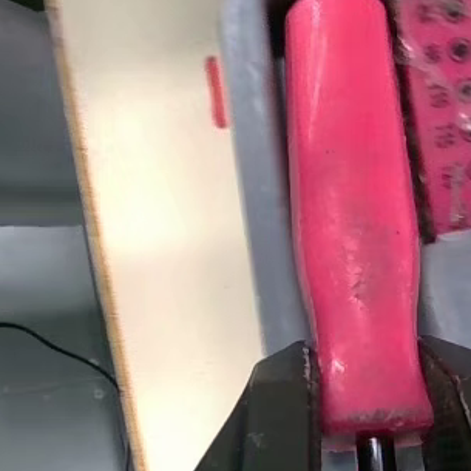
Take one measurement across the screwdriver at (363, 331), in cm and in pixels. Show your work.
Physical span ≈ 1.6 cm
Endpoints: (315, 336), (415, 326)
Apparent span = sqrt((415 - 315)^2 + (336 - 326)^2) = 100 px
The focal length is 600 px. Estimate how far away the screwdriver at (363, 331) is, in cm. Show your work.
Distance = focal length * physical span / apparent span = 600 * 1.6 / 100 = 9.6 cm
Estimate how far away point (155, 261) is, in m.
0.132
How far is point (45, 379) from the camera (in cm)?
80.4
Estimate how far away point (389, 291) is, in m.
0.094
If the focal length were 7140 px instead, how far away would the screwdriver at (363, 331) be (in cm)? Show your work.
Distance = focal length * physical span / apparent span = 7140 * 1.6 / 100 = 114.2 cm
